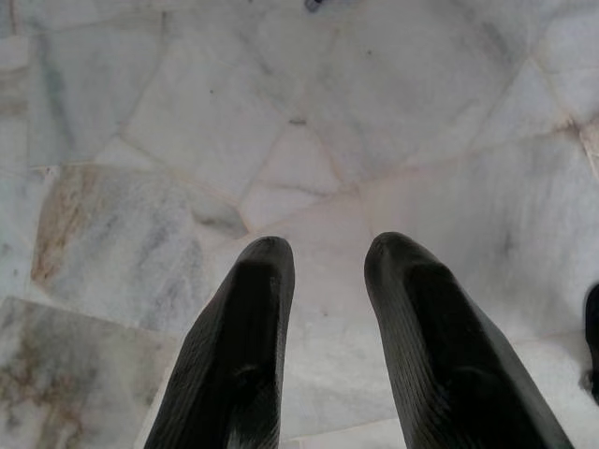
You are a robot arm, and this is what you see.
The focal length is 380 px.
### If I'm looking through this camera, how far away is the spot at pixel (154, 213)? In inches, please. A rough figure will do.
It's roughly 32 in from the lens.

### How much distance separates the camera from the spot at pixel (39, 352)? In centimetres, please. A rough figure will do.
Its depth is about 86 cm.

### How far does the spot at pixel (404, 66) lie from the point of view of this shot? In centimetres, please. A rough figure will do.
Somewhere near 70 cm.

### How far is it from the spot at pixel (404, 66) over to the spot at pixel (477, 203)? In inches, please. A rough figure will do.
About 11 in apart.

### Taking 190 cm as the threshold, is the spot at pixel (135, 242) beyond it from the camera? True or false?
False.

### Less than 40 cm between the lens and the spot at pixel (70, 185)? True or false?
False.

